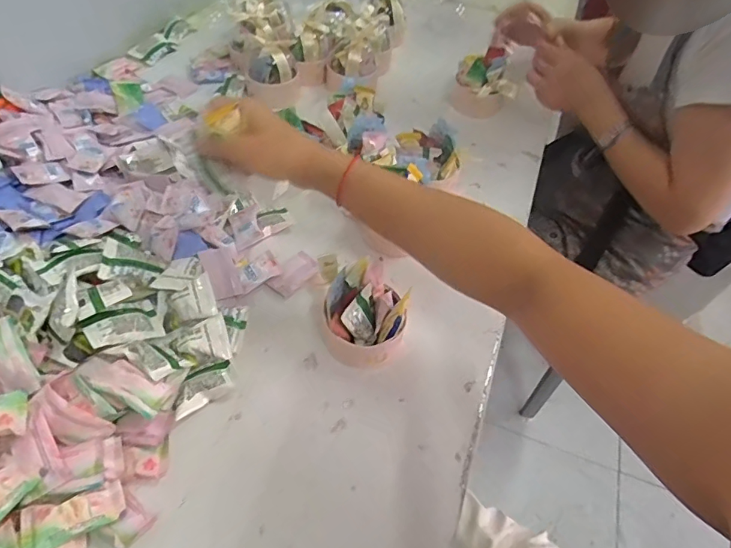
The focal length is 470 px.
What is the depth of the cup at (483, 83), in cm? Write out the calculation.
Endpoints: (488, 48), (488, 117)
Physical span ≈ 11.2 cm
Span in pixels = 117 - 48 = 69 px
Depth = focal length · physical span / span in pixels = 470 · 11.2 / 69 = 76.3 cm
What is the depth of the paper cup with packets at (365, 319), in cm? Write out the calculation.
Endpoints: (365, 257), (365, 367)
Physical span ≈ 10.9 cm
Span in pixels = 367 - 257 = 110 px
Depth = focal length · physical span / span in pixels = 470 · 10.9 / 110 = 46.6 cm
